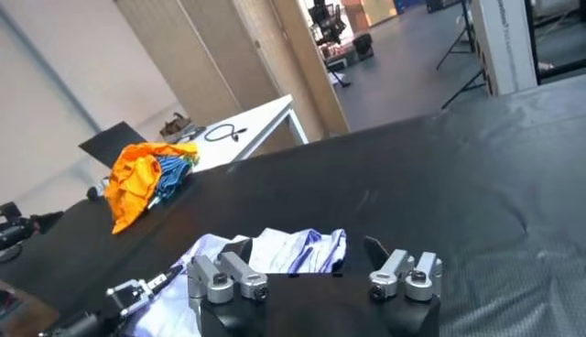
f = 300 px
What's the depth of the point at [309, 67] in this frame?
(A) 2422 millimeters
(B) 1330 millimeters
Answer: A
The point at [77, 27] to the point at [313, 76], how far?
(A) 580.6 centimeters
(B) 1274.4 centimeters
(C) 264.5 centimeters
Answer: C
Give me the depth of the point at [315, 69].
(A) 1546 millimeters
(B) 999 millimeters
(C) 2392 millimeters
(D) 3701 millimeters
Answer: C
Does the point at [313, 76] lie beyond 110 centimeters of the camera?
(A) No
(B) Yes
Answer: B
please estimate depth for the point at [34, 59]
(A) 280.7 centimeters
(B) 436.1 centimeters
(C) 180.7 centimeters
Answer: A
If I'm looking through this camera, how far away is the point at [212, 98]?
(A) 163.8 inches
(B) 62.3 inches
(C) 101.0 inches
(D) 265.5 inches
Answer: C
